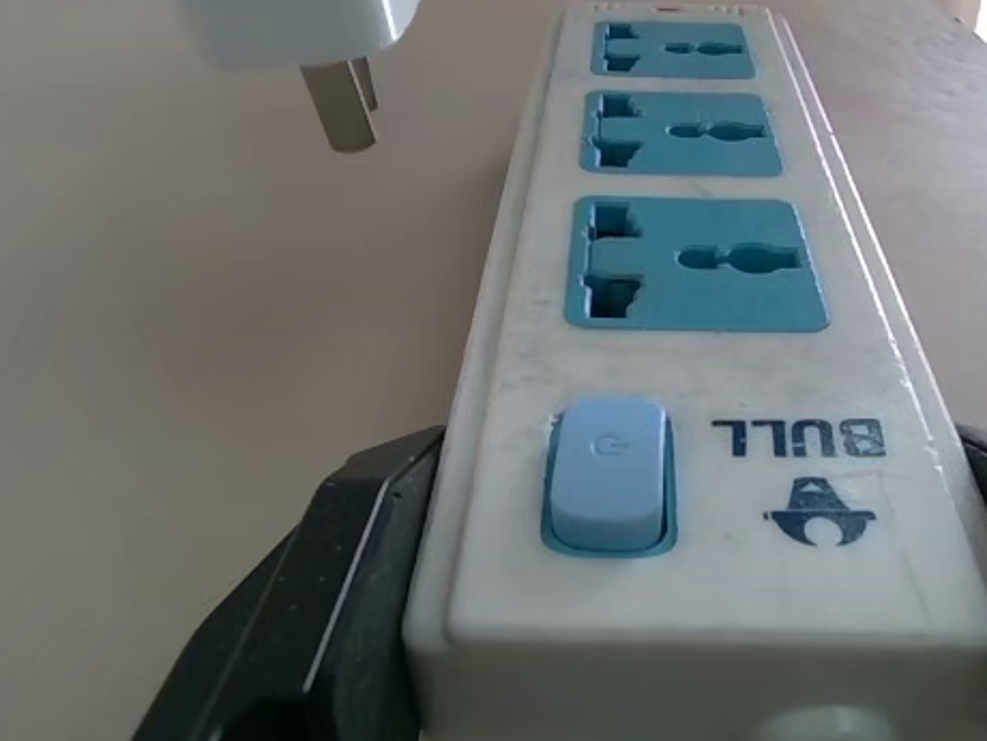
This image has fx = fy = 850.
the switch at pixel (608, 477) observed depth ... 3.2 in
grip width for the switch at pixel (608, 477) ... 0.4 in
